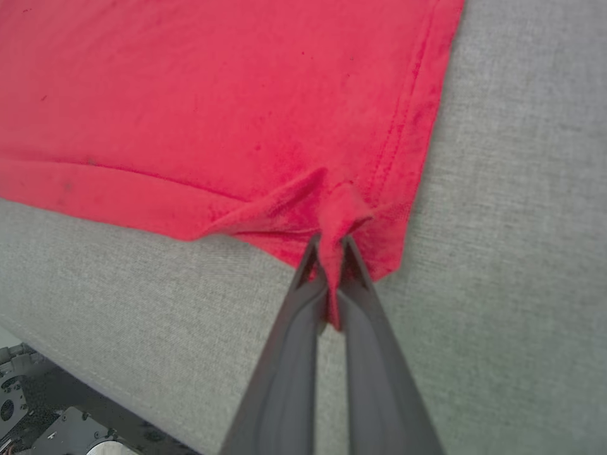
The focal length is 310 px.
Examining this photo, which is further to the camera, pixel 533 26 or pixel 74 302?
pixel 74 302

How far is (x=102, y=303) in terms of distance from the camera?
167 mm

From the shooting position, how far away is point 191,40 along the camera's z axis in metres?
0.178

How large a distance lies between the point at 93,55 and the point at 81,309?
159mm

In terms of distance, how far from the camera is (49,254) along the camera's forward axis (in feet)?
0.603

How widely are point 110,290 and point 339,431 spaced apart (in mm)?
131

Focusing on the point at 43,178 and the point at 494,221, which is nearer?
the point at 494,221

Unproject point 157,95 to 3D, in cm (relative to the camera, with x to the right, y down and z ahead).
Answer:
(-8.1, -7.4, 17.6)

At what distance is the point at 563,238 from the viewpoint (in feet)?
0.340

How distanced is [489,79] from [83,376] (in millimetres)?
247

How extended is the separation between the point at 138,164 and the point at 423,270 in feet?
0.498

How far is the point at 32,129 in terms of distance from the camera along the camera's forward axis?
20.5 cm

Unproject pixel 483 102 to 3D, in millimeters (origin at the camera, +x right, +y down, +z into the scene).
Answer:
(75, -53, 123)

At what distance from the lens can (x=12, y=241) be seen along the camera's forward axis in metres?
0.196

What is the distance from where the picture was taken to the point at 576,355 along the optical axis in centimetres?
9.5

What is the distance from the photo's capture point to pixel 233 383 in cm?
13.7

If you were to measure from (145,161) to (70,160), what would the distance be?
5.4cm

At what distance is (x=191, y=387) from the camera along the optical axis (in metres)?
0.144

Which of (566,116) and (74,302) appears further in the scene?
(74,302)

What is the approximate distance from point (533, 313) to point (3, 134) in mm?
319

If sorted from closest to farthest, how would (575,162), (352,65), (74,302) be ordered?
(575,162)
(352,65)
(74,302)

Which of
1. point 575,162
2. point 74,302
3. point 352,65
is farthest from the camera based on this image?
point 74,302

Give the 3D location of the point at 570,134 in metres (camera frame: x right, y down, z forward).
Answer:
(0.104, -0.036, 0.110)
